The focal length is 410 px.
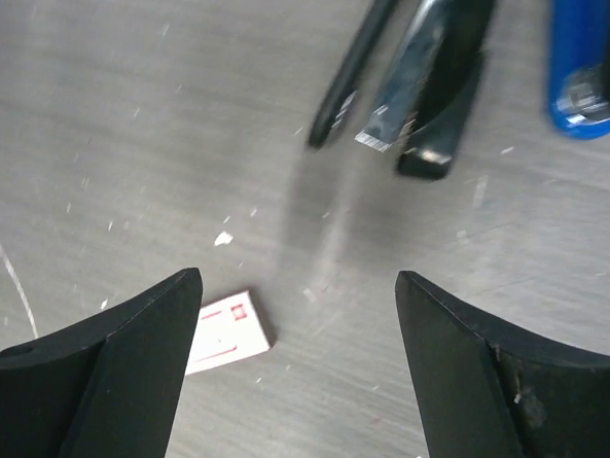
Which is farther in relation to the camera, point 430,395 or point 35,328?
point 35,328

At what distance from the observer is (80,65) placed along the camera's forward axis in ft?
0.85

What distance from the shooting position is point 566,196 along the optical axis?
0.21 meters

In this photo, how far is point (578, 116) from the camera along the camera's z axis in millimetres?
193

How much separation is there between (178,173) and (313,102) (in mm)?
96

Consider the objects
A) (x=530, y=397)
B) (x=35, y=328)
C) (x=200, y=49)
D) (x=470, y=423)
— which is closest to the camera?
(x=530, y=397)

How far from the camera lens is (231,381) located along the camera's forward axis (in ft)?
0.89

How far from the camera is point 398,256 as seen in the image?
23.4cm

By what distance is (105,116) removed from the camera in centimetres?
26.1

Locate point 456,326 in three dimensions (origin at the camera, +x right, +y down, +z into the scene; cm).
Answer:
(3.5, 2.3, 9.3)

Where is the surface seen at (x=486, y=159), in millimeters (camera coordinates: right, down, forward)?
(96, -37, 215)

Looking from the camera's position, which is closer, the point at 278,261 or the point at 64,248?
the point at 278,261

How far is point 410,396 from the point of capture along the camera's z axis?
24.6 cm

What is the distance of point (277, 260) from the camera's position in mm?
251

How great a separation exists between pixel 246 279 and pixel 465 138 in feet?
0.50

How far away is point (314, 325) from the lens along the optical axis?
0.25 m

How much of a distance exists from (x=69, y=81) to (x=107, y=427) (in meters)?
0.26

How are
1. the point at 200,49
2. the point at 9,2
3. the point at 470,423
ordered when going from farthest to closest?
the point at 9,2 → the point at 200,49 → the point at 470,423

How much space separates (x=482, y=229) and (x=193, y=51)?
0.644 feet

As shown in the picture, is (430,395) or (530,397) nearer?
(530,397)

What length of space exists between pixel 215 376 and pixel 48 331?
0.14 meters

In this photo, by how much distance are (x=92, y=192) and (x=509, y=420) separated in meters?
0.28

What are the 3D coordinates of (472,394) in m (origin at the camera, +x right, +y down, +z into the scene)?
(0.035, 0.035, 0.085)
